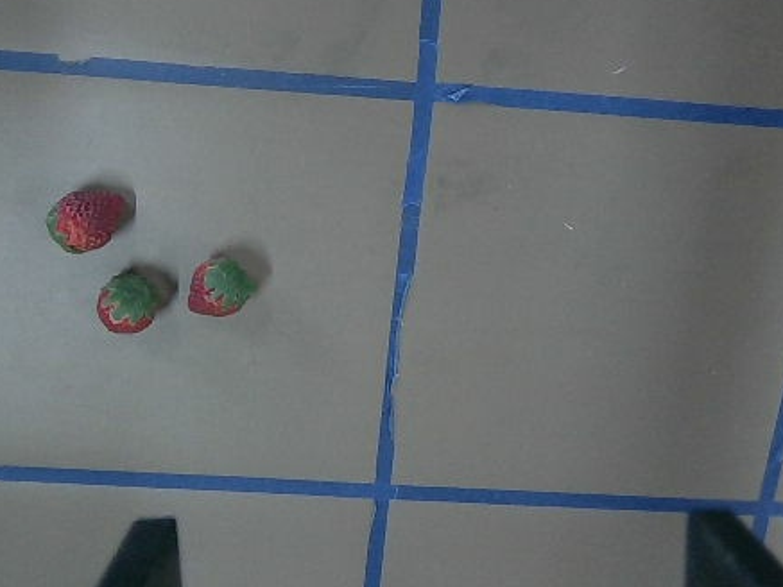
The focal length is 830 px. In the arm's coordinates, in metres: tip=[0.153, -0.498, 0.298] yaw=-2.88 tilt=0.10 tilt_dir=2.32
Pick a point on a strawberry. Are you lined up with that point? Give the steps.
Strawberry: pixel (221, 283)
Going straight down, the gripper lands at: (365, 233)
Offset right in the picture ≈ -0.076 m
Offset up in the picture ≈ -0.018 m
Picture right, in the arm's axes = (cos(yaw), sin(yaw)) = (cos(-2.88), sin(-2.88)) = (-0.966, -0.259)
Picture up, in the arm's axes = (-sin(yaw), cos(yaw)) = (0.259, -0.966)
Move = offset right × picture right + offset up × picture up = -0.076 × (-0.966, -0.259) + (-0.018) × (0.259, -0.966) = (0.069, 0.037) m
Target = tip + move = (0.153, -0.498) + (0.069, 0.037) = (0.222, -0.461) m
Length of the move = √(0.069² + 0.037²) = 0.078 m
Lined up (within 0.02 m)? 0.078 ≥ 0.02, so no
